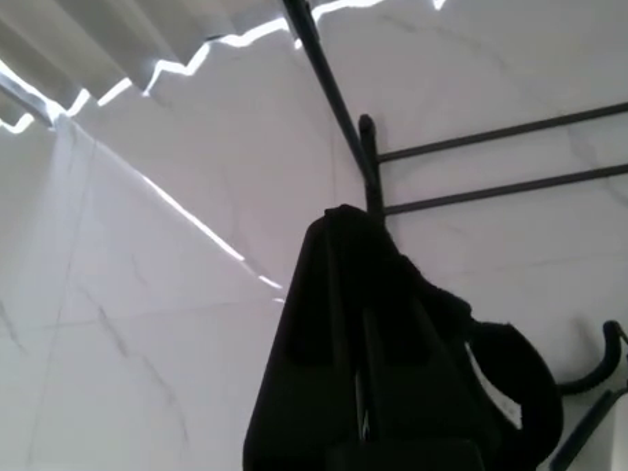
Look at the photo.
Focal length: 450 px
Estimate the real-world distance between the surface at (x=92, y=304) and the surface at (x=249, y=378). [cm]
around 51.2 centimeters

how far away is the surface at (x=335, y=21) from the camera in this shot
[cm]
around 131.2 centimeters

I'd like the distance from the camera to the surface at (x=147, y=401). [cm]
around 98.4 centimeters

How far off is the surface at (x=128, y=298) from whoever took this picture, in cm?
around 113.5 centimeters

Which is the more distant of the surface at (x=249, y=378) and the surface at (x=92, y=304)?
the surface at (x=92, y=304)

